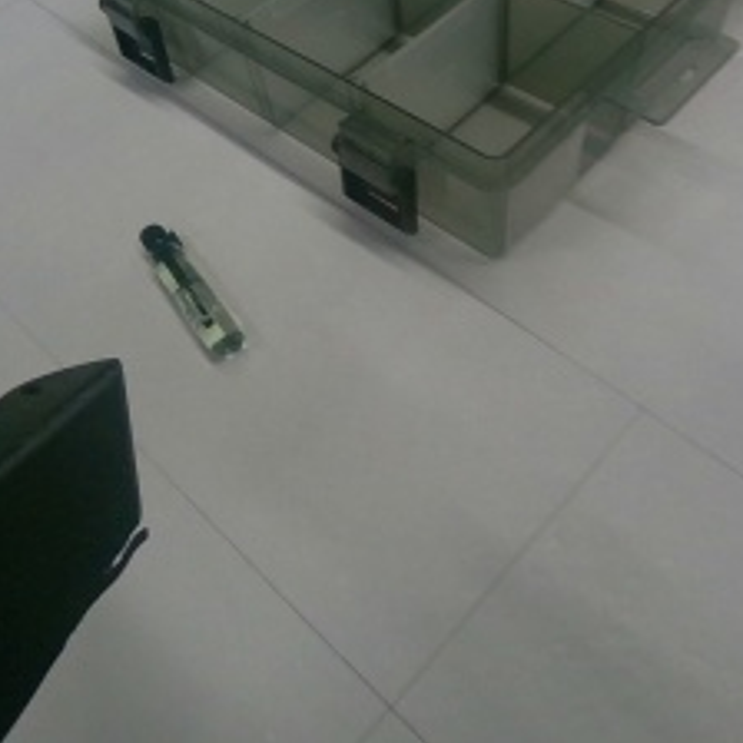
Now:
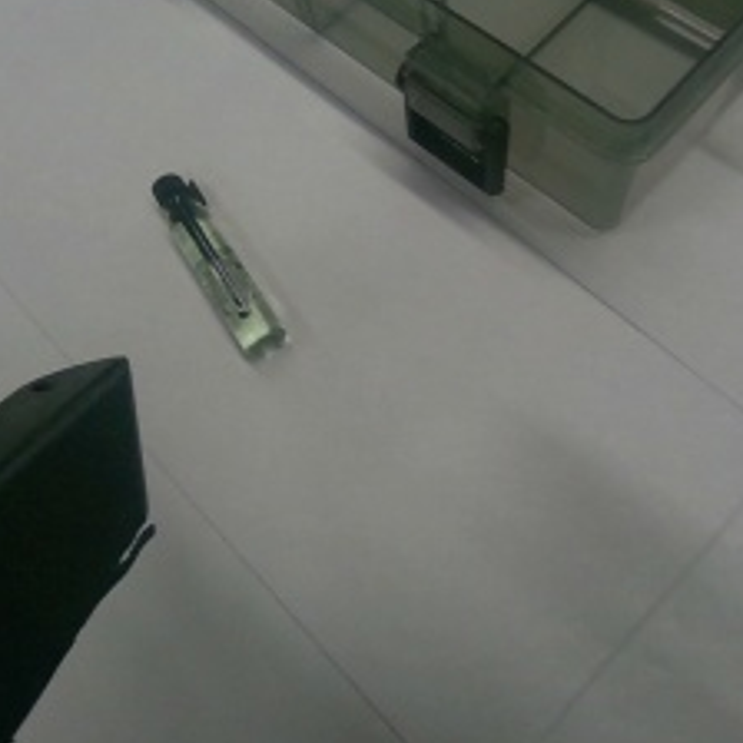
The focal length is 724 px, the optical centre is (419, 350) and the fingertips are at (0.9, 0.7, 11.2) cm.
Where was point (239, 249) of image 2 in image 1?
[208, 279]
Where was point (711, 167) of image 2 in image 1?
[577, 213]
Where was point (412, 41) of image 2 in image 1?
[343, 115]
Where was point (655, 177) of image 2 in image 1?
[533, 219]
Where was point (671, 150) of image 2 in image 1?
[538, 193]
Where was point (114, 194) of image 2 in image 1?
[107, 242]
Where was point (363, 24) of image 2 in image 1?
[310, 121]
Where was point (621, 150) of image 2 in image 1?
[493, 182]
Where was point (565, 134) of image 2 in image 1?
[456, 175]
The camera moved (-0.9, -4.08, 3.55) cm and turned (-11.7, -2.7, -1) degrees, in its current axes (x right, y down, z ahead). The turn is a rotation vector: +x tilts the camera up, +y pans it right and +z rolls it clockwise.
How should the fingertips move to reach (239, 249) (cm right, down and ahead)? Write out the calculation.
In image 1: (208, 279)
Lens distortion: small
With the camera's turn undone = (208, 279) rotated by (11.7, 2.7, 1) degrees = (239, 123)
Shift in y = 123 - 249 = -126 px
Pixels from centre = 123 - 350 = -227 px
Depth = (focal length * move down - pixels from centre * move ahead) / shift = (724 * (-4.08) - (-227) * 3.55) / (-126) = (-2953.92 - (-805.85)) / (-126) = -2148.07 / (-126) = 17.0 cm
Right of the camera = (x - centre x) * depth / focal length = (239 - 419) * 17.0 / 724 = -4.2 cm
Down from the camera = (y - centre y) * depth / focal length = (249 - 350) * 17.0 / 724 = -2.4 cm
Offset = (right, down, depth) - fingertips = (-4.2, -2.4, 17.0) - (0.9, 0.7, 11.2) = (-5.1, -3.1, 5.8) cm
Between the fingers? no
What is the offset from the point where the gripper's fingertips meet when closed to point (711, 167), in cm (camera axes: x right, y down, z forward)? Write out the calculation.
In image 1: (577, 213)
Lens distortion: small
With the camera's turn undone = (577, 213) rotated by (11.7, 2.7, 1) degrees = (628, 52)
Shift in y = 52 - 167 = -115 px
Pixels from centre = 52 - 350 = -298 px
Depth = (focal length * move down - pixels from centre * move ahead) / shift = (724 * (-4.08) - (-298) * 3.55) / (-115) = (-2953.92 - (-1057.9)) / (-115) = -1896.02 / (-115) = 16.5 cm
Right of the camera = (x - centre x) * depth / focal length = (711 - 419) * 16.5 / 724 = 6.7 cm
Down from the camera = (y - centre y) * depth / focal length = (167 - 350) * 16.5 / 724 = -4.2 cm
Offset = (right, down, depth) - fingertips = (6.7, -4.2, 16.5) - (0.9, 0.7, 11.2) = (5.8, -4.9, 5.3) cm
Between the fingers? no
